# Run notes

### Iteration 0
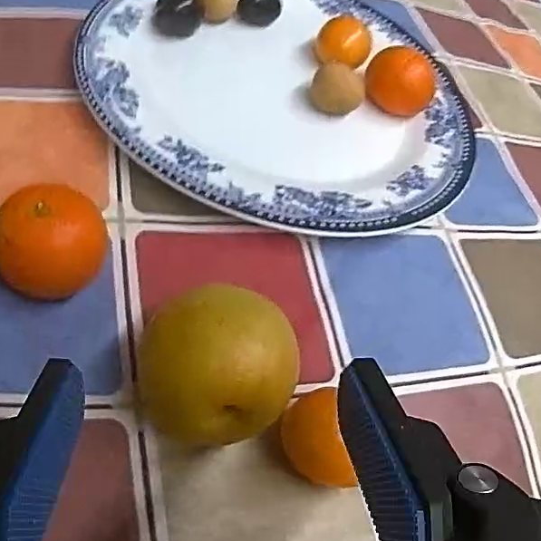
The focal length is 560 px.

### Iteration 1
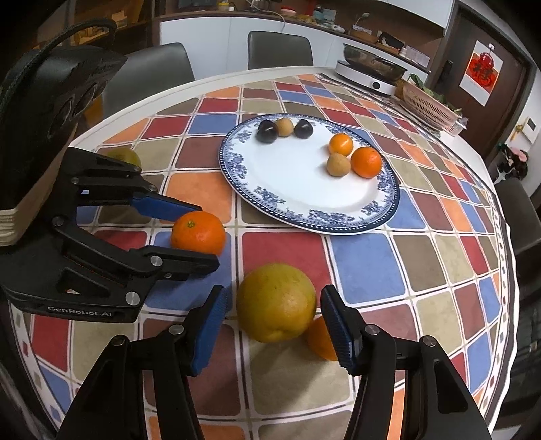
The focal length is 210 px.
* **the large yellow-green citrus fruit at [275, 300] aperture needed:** 44 millimeters
